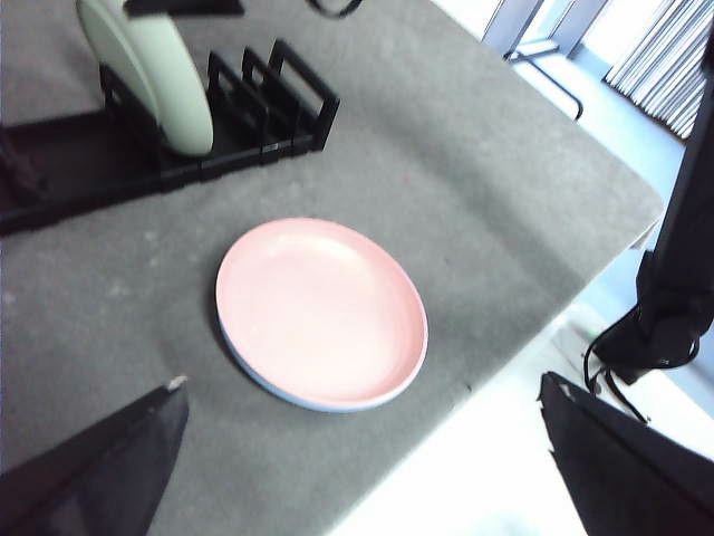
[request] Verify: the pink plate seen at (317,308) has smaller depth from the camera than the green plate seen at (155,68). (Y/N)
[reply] N.
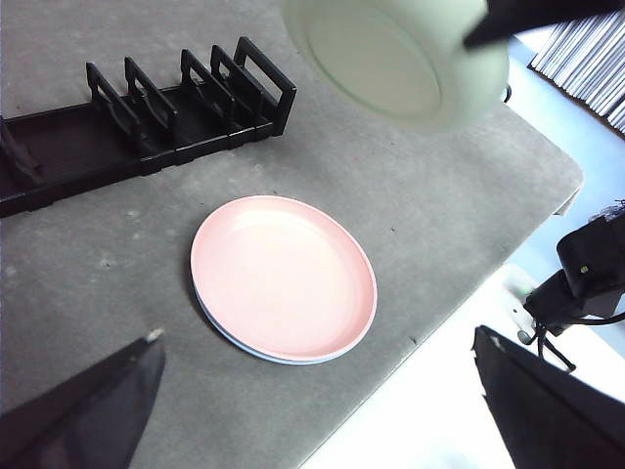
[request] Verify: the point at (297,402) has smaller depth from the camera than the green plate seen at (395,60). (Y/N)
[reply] N.
